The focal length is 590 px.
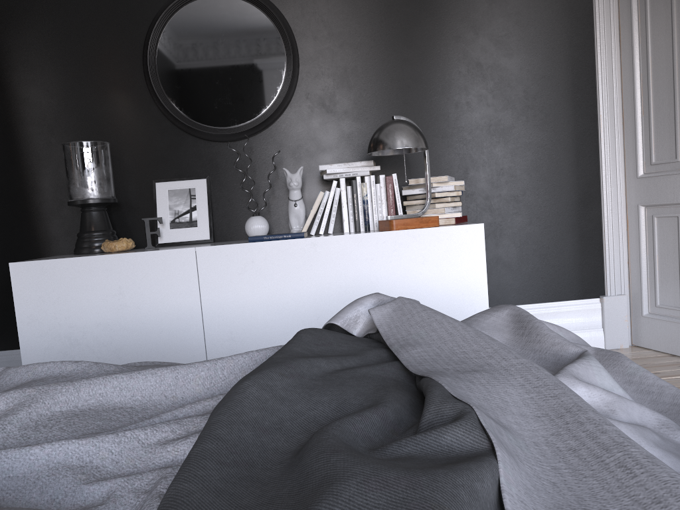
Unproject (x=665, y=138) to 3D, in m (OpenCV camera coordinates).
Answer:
(1.88, -0.74, 3.39)

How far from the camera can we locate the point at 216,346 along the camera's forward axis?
9.88 ft

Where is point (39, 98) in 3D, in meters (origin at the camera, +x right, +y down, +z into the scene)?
(-1.79, -1.00, 3.50)

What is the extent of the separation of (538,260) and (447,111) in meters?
1.09

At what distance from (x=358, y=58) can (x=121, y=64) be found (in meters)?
1.42

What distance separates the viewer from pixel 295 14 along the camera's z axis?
352 centimetres

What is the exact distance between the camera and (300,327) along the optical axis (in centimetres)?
302

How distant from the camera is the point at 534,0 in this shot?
3574mm

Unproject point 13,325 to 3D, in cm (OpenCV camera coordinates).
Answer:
(-200, 36, 361)

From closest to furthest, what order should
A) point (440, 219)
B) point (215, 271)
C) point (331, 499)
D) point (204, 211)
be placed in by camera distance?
point (331, 499), point (215, 271), point (440, 219), point (204, 211)

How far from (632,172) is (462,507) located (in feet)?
12.0

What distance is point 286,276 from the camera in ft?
9.83

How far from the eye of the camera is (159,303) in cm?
298

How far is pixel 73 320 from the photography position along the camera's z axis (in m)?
2.97

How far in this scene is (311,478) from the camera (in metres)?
0.56

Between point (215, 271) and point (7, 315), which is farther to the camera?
point (7, 315)

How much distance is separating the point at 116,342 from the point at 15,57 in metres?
1.86

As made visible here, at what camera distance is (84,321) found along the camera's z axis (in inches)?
117

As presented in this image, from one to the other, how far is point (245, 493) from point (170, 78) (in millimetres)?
3337

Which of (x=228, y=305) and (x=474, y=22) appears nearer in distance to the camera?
(x=228, y=305)

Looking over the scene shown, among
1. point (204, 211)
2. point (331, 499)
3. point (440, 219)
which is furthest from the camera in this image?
point (204, 211)

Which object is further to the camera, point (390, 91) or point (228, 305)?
point (390, 91)

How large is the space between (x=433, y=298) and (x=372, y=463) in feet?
8.35
